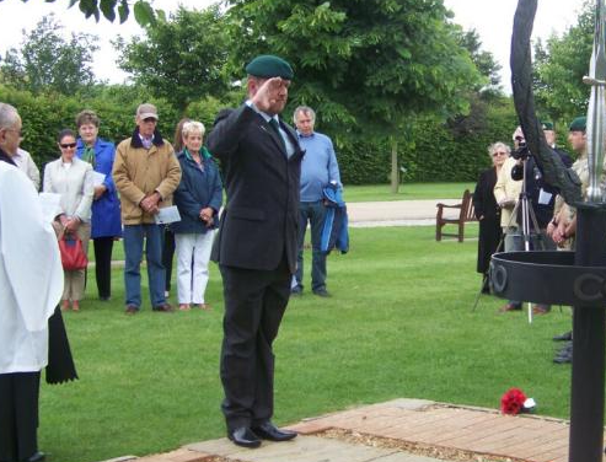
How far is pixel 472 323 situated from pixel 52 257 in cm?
599

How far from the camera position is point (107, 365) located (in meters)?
9.45

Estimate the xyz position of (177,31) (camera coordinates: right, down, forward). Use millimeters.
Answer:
(-5202, -8289, 45508)

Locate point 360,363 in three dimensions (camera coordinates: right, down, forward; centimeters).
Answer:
(50, 113, 941)

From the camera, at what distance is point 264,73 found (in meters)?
6.60

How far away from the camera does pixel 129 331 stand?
36.6 feet

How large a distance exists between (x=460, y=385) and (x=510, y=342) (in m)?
1.95

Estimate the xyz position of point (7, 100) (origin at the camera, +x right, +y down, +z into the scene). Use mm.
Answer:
(-9135, -4058, 34184)

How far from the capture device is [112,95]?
55088 mm

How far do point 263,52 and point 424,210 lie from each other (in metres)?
11.5

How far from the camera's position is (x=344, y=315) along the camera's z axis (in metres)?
12.1

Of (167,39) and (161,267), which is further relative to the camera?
(167,39)

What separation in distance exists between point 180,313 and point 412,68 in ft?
33.9

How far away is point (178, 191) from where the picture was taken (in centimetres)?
1259

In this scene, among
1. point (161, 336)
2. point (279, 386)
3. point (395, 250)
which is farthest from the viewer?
point (395, 250)

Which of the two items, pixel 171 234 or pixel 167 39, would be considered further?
pixel 167 39

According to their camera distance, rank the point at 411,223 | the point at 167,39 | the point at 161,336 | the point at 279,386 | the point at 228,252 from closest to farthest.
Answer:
the point at 228,252, the point at 279,386, the point at 161,336, the point at 411,223, the point at 167,39

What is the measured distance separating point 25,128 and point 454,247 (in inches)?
695

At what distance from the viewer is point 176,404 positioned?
792 centimetres

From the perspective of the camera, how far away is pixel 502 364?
9285 millimetres

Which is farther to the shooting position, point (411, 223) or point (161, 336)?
point (411, 223)

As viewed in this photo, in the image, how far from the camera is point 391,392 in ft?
27.3

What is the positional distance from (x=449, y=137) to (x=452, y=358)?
45289mm
